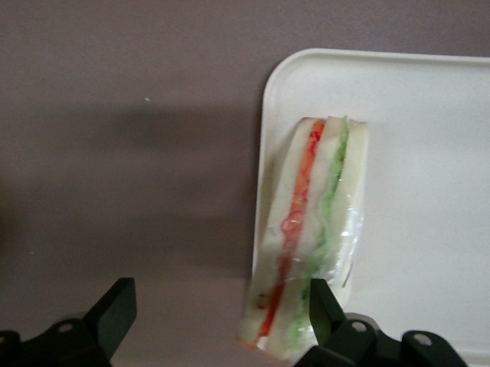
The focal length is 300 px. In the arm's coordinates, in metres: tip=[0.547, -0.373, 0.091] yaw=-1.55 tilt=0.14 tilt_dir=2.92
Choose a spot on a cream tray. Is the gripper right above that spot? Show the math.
Cream tray: pixel (429, 192)
Where the gripper would land: (235, 219)
Gap right in the image ~ 0.155 m
Gap up in the image ~ 0.024 m
Image right, in the arm's axes = (cos(yaw), sin(yaw)) = (cos(-1.55), sin(-1.55)) = (0.021, -1.000)
Image up, in the arm's axes = (-sin(yaw), cos(yaw)) = (1.000, 0.021)
Move = gap right * image right + gap up * image up = 0.155 * (0.021, -1.000) + 0.024 * (1.000, 0.021) = (0.027, -0.154) m
New position = tip + move = (0.547, -0.373) + (0.027, -0.154) = (0.574, -0.527) m
Length of the move = sqrt(0.027**2 + (-0.154)**2) = 0.156 m
Lined up (within 0.02 m)? 0.156 >= 0.02, so no
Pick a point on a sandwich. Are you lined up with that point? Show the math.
Sandwich: pixel (310, 230)
Where the gripper would land: (235, 219)
Gap right in the image ~ 0.046 m
Gap up in the image ~ 0.030 m (measured parallel to the ground, though from here the point appears below the landing spot)
Image right, in the arm's axes = (cos(yaw), sin(yaw)) = (cos(-1.55), sin(-1.55)) = (0.021, -1.000)
Image up, in the arm's axes = (-sin(yaw), cos(yaw)) = (1.000, 0.021)
Move = gap right * image right + gap up * image up = 0.046 * (0.021, -1.000) + 0.030 * (1.000, 0.021) = (0.031, -0.045) m
New position = tip + move = (0.547, -0.373) + (0.031, -0.045) = (0.578, -0.418) m
Length of the move = sqrt(0.031**2 + (-0.045)**2) = 0.055 m
Lined up (within 0.02 m)? 0.055 >= 0.02, so no
